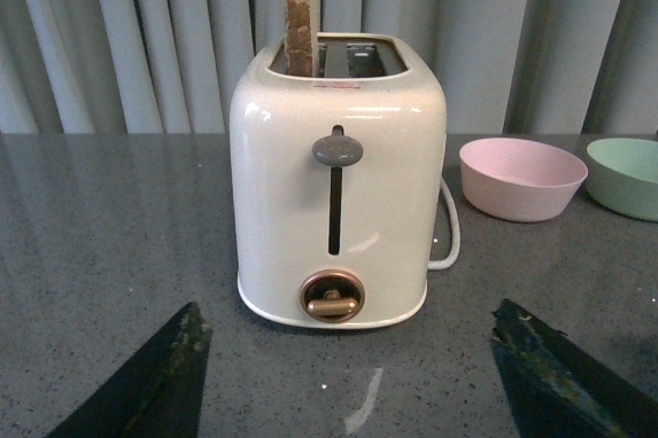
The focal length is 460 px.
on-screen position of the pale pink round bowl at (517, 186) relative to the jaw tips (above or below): Above.
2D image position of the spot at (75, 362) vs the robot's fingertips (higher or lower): Lower.
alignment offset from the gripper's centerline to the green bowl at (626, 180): 293 millimeters to the right and 115 millimeters down.
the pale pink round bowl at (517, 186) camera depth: 397 millimeters.
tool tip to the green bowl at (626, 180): 432 millimeters.
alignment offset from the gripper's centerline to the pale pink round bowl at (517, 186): 182 millimeters to the right and 111 millimeters down.
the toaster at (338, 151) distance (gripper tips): 113 millimeters.
